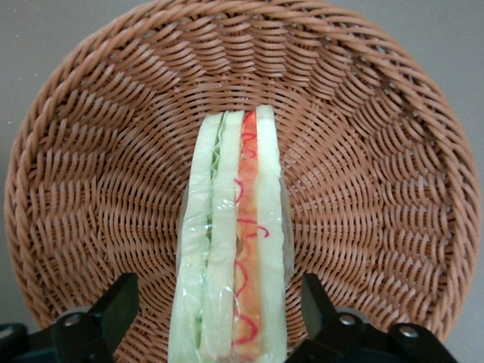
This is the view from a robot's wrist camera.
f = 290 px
Sideways, where's the sandwich seen at 235,249 compared to the fingertips in millimeters?
=> right 8 millimeters
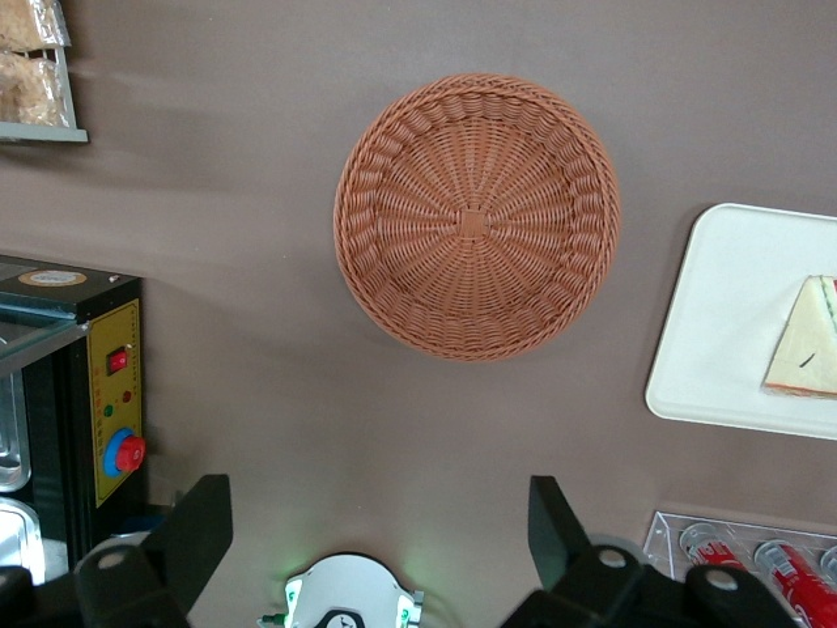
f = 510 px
Sideways, where's the basket seen at 475,215 compared to the fingertips?
A) left 73 millimeters
B) right 73 millimeters
=> B
